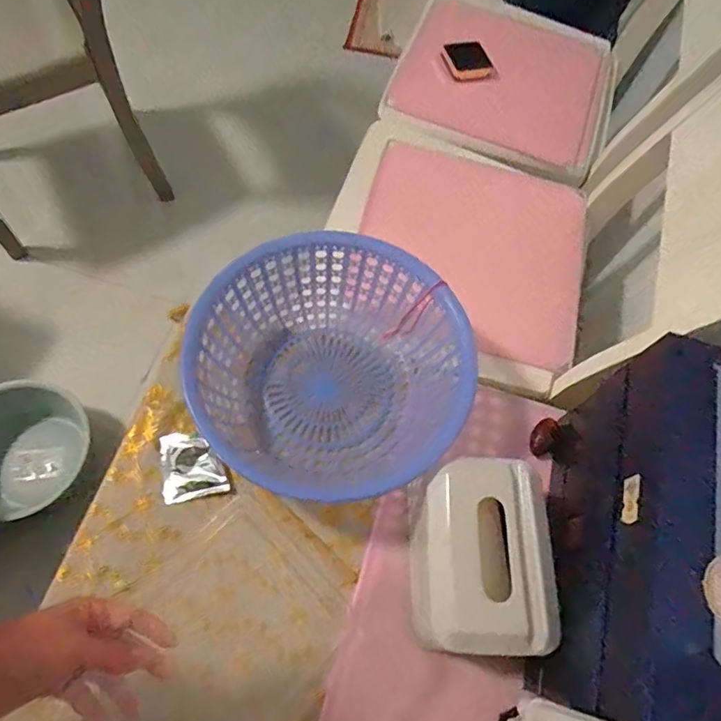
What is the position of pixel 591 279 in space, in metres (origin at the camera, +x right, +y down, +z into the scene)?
(0.467, -0.165, 1.100)

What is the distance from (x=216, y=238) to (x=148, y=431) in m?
0.946

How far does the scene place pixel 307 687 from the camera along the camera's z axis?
0.512m

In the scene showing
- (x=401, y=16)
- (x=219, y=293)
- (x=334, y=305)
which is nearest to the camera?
(x=219, y=293)

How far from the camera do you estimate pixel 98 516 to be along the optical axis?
1.846 ft

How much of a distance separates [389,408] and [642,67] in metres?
1.140

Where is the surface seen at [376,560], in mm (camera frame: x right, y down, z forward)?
(17, 218, 575)

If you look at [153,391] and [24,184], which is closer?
[153,391]

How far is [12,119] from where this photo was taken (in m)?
0.977

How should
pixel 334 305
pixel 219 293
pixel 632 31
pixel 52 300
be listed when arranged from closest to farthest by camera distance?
pixel 219 293 < pixel 334 305 < pixel 632 31 < pixel 52 300

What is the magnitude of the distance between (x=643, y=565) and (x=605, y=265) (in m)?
0.787

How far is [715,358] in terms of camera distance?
446 millimetres

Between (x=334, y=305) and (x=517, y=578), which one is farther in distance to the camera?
(x=334, y=305)

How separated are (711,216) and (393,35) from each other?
1283 millimetres

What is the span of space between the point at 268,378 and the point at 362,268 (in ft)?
0.586

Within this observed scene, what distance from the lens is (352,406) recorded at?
0.647 m

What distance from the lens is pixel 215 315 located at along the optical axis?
596 millimetres

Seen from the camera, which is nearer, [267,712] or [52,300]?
[267,712]

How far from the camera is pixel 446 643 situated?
0.476 meters

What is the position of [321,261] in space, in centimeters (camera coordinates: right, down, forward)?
(-4.9, -12.2, 64.6)

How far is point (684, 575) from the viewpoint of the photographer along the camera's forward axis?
0.397 m

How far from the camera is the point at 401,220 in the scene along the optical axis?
88.2cm

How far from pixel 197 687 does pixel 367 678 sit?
16.8cm
